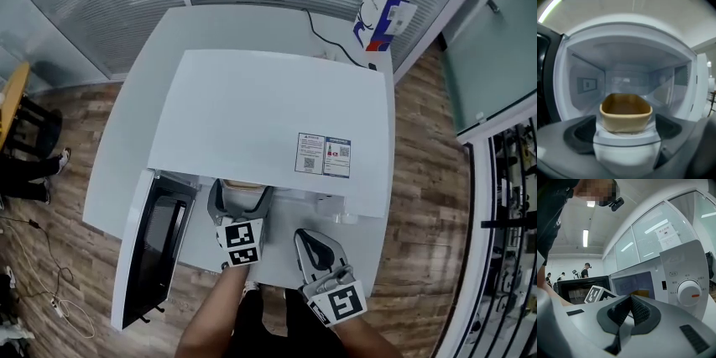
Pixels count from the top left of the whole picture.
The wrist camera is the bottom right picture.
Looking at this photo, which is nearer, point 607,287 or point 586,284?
point 586,284

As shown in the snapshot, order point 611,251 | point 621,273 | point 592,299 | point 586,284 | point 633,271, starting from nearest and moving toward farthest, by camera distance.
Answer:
point 592,299, point 633,271, point 621,273, point 586,284, point 611,251

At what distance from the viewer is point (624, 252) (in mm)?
1619

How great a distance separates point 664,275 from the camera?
0.353 ft

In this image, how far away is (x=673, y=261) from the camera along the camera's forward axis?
6.9 cm

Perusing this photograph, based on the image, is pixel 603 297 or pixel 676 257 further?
pixel 603 297

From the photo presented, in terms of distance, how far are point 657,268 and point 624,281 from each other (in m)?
0.346

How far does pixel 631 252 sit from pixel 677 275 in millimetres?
1350

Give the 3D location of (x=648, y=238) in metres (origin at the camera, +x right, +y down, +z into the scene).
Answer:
(0.434, -0.619, 0.936)

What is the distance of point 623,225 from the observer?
161.3 cm

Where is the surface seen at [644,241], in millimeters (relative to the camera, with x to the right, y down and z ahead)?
(382, -579, 1012)

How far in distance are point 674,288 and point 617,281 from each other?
13.98 inches

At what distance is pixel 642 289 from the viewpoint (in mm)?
455

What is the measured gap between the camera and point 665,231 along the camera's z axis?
64.8cm

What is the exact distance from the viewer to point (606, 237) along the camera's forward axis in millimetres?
3053

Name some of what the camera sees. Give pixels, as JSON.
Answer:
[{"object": "glass wall", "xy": [641, 245]}]

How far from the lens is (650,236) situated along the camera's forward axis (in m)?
0.896

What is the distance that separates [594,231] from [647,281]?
353.1 centimetres
